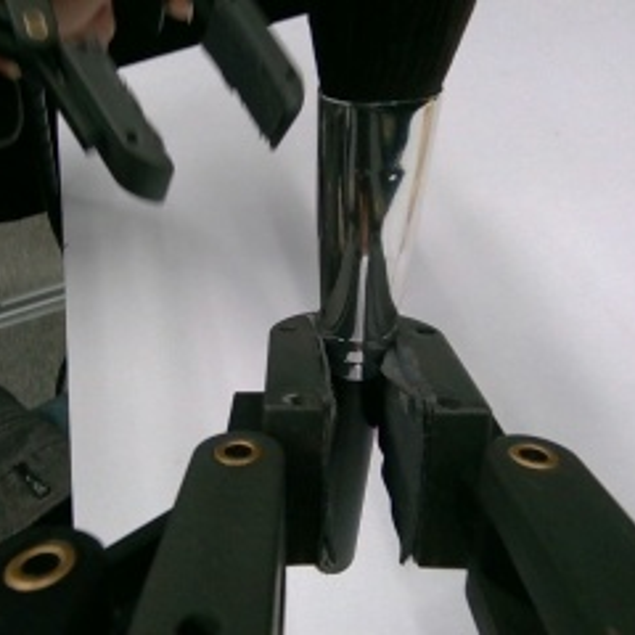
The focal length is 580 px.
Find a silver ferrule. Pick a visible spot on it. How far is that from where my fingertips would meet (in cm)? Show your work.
Where the fingertips would meet: at (338, 351), depth ≈ 11.2 cm
Silver ferrule: at (374, 136), depth ≈ 7.1 cm
Forward = object depth - fingertip depth = 7.1 - 11.2 = -4.1 cm
Right of the fingertips ≈ 0.1 cm
Down from the fingertips ≈ -2.9 cm
Straight-line distance = √(forward² + right² + down²) = √((-4.1)² + 0.1² + (-2.9)²) = 5.0 cm
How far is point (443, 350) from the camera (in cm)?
8.8
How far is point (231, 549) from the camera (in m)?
0.054
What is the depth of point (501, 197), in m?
0.301
